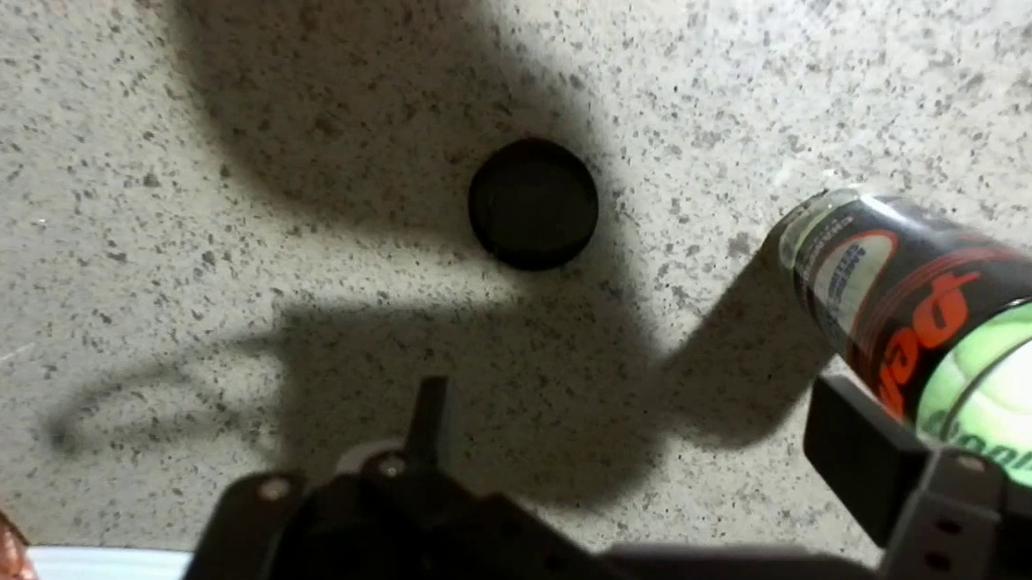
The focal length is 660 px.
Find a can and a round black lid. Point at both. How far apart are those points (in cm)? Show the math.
Can: at (935, 307), depth ≈ 21.7 cm
Round black lid: at (531, 185), depth ≈ 39.6 cm
Gap in the image plane ≈ 14.7 cm
Depth gap = 39.6 - 21.7 = 17.9 cm
Total distance = √(gap in the image plane² + depth gap²) = √(14.7² + 17.9²) = 23.2 cm
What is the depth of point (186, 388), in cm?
48.5
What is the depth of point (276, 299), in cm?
44.8
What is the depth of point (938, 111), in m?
0.35
